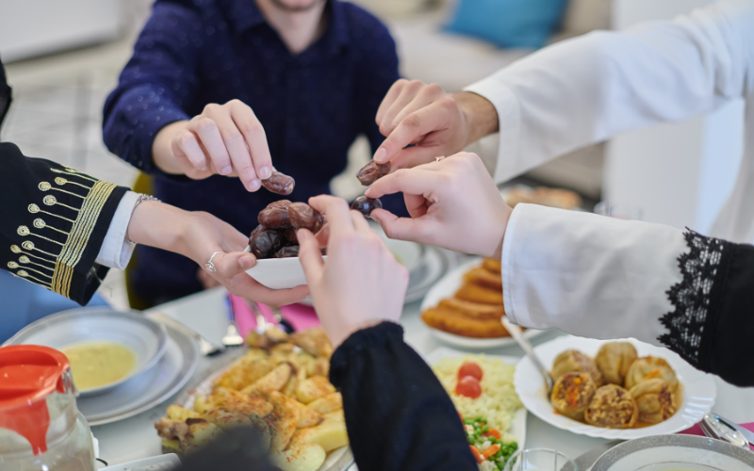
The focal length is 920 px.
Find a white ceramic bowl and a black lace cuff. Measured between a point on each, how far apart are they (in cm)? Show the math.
White ceramic bowl: pixel (99, 332), depth ≈ 118.6 cm
Black lace cuff: pixel (697, 300), depth ≈ 86.8 cm
Offset in the image plane ≈ 66.6 cm
Depth offset = 118.6 - 86.8 = 31.8 cm
Total distance = √(offset in the image plane² + depth offset²) = √(66.6² + 31.8²) = 73.8 cm
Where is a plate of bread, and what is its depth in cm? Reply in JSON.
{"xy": [469, 307], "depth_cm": 123.0}
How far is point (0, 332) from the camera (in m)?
1.18
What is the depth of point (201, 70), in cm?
149.1
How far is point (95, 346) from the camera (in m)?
1.17
